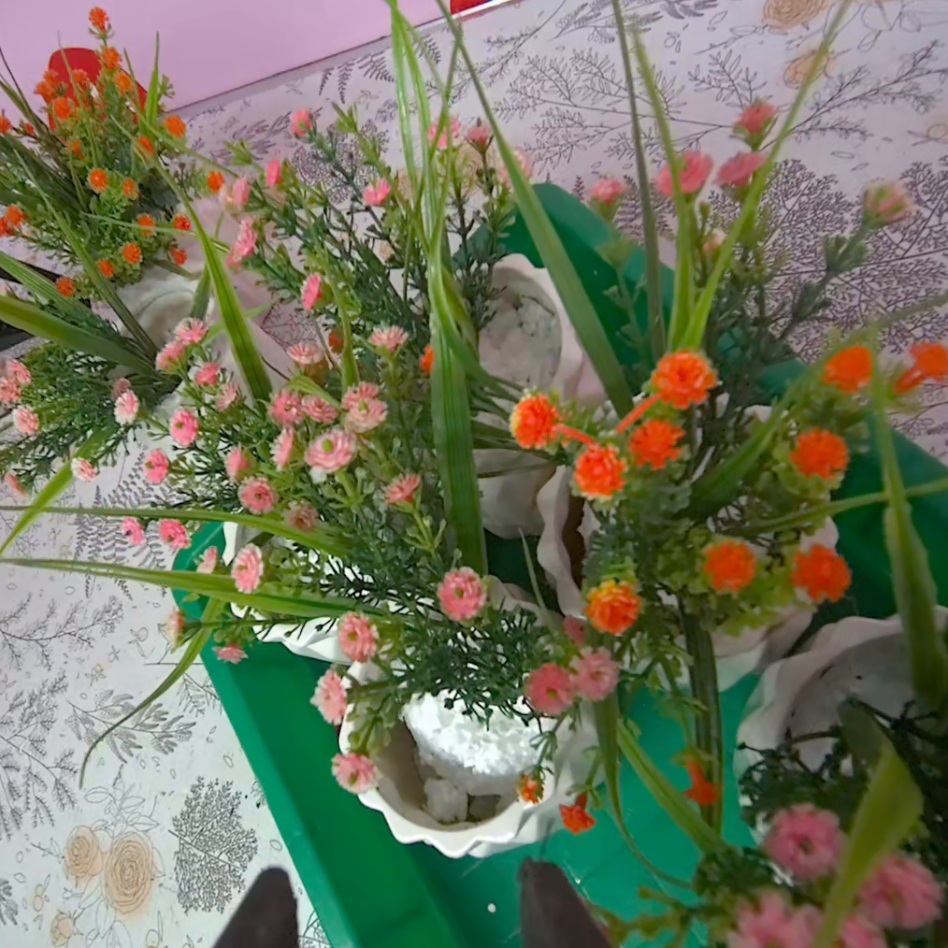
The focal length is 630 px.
[INFO] the white ribbed pot at pixel 504,824 depth along approach from the gripper tips: 7.4 cm.
[INFO] fingertip-to-white ribbed pot at pixel 504,824 lateral offset: 2.9 cm right.
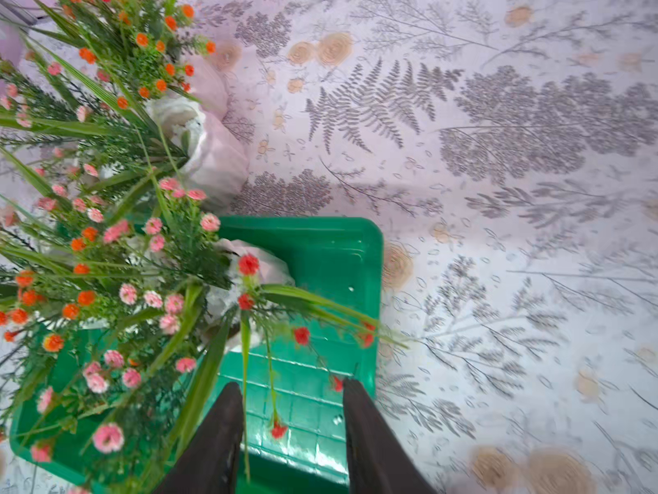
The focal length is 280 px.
[INFO] the leaf-print table cover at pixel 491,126 depth along approach from the gripper tips: 21.0 cm.
[INFO] fingertip-to-leaf-print table cover lateral offset: 18.2 cm right.
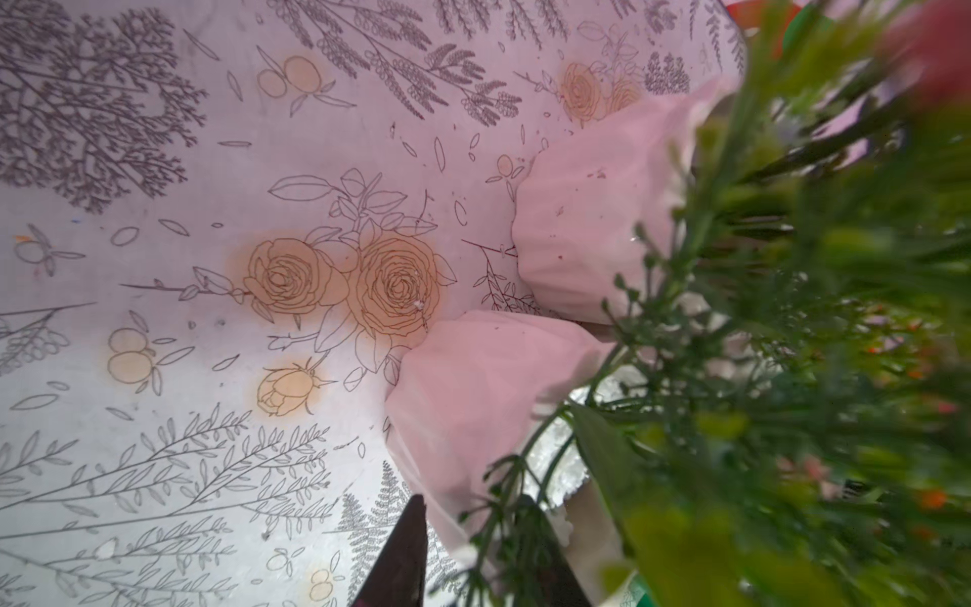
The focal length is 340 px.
[INFO] the leaf-print table cover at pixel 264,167 depth along approach from the gripper tips: 6.3 cm.
[INFO] fingertip-to-leaf-print table cover lateral offset: 7.3 cm left.
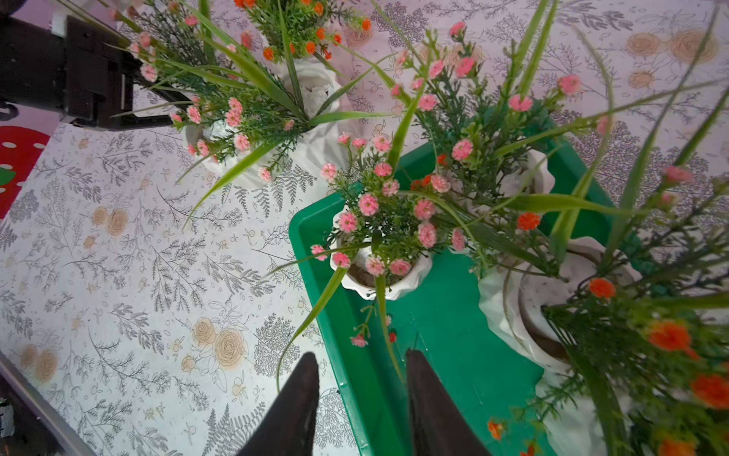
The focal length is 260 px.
[INFO] the white ribbed pot at pixel 365,290 depth along approach from the gripper tips: 9.4 cm.
[INFO] fingertip-to-white ribbed pot at pixel 365,290 lateral offset: 0.3 cm right.
